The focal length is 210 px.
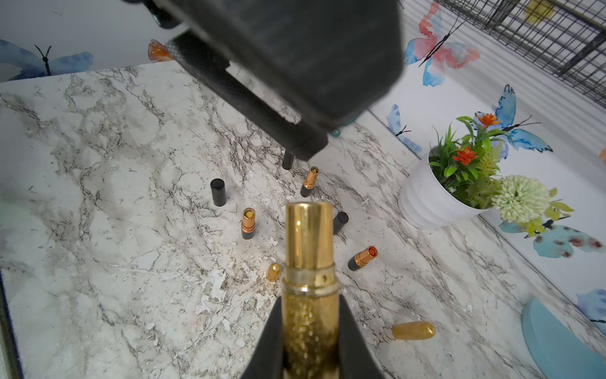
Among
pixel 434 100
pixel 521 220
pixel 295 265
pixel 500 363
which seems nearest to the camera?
pixel 295 265

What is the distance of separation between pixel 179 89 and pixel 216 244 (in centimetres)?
33.6

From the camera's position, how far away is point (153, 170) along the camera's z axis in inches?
13.55

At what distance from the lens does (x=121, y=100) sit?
15.71 inches

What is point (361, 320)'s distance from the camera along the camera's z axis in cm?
30.9

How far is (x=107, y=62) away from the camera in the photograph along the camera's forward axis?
477 millimetres

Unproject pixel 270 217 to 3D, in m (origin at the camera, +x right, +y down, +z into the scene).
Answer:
(-0.056, 0.046, 0.356)

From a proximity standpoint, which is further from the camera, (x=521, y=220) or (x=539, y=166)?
(x=539, y=166)

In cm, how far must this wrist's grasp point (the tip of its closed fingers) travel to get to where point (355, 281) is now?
26.9

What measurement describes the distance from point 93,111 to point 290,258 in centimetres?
49.4

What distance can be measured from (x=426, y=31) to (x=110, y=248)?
27.01 inches

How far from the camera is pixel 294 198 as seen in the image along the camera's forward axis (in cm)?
38.7

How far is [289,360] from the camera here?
6.8 centimetres

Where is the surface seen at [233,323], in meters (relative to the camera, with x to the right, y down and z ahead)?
(-0.090, 0.159, 0.267)

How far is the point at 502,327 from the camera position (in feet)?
1.188

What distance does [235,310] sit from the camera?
27.5 centimetres

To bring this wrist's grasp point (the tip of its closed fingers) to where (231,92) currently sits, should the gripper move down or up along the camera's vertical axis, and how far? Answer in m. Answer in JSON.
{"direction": "up", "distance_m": 0.089}

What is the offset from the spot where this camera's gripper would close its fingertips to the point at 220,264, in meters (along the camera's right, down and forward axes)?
(-0.119, 0.050, 0.203)

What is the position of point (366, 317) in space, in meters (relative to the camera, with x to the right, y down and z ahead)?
(0.092, 0.178, 0.313)

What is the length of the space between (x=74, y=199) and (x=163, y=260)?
0.152 m

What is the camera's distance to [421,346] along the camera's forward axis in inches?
12.29

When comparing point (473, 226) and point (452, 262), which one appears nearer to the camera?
point (452, 262)

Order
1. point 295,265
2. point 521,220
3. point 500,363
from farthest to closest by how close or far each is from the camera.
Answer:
point 500,363
point 521,220
point 295,265

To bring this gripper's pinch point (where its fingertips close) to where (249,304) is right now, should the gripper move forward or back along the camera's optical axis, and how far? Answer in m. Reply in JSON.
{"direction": "forward", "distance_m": 0.187}

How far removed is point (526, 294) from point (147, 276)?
2.156 feet

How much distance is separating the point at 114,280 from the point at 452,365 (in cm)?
47.2

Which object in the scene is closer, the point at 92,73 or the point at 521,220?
the point at 521,220
